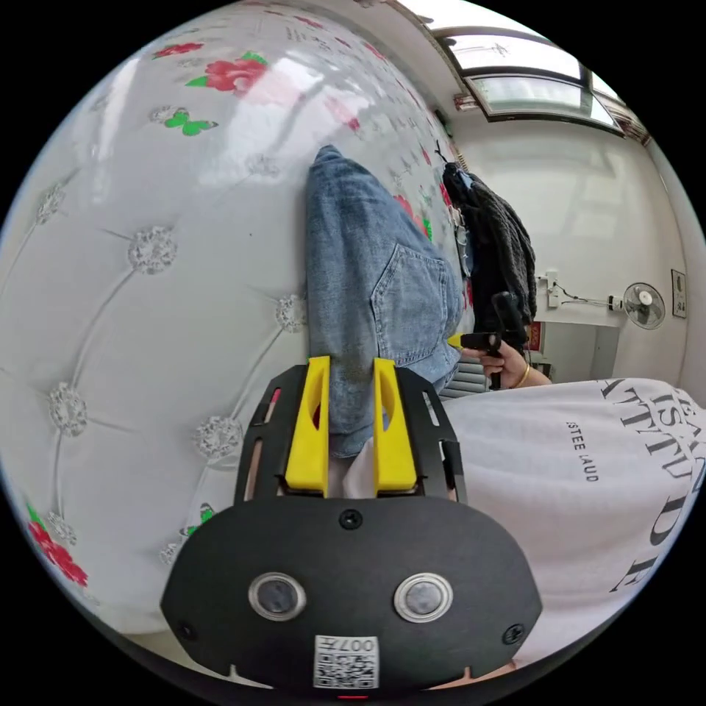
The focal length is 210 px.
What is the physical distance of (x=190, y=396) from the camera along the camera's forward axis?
3.97 inches

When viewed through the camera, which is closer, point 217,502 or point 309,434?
point 309,434

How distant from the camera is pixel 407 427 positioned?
0.080 m

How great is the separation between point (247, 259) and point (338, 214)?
86 millimetres

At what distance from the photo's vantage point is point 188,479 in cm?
9.4

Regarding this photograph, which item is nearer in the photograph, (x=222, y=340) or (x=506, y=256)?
(x=222, y=340)

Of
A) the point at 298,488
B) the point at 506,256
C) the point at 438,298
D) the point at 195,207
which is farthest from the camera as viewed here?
the point at 506,256

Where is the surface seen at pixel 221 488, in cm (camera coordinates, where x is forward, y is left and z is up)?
(11.1, 9.5, -9.2)

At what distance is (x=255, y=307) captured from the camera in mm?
132

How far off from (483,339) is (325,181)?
33.2 cm

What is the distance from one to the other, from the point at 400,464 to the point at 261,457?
0.164 ft

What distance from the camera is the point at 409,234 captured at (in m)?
0.191

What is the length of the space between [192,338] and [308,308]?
9.3 cm

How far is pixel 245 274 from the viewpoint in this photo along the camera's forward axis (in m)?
0.123

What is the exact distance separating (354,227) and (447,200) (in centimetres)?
66.7

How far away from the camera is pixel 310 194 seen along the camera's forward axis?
0.146 metres

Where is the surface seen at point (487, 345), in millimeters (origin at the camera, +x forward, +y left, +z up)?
(322, -233, 24)

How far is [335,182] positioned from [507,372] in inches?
16.47

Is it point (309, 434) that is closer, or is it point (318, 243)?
point (309, 434)

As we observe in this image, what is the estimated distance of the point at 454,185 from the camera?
557 millimetres

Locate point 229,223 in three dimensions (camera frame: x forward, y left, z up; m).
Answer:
(0.107, 0.085, 0.091)

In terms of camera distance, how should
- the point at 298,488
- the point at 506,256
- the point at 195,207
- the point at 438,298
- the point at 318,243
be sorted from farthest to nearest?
the point at 506,256, the point at 438,298, the point at 318,243, the point at 195,207, the point at 298,488

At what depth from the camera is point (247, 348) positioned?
0.425ft
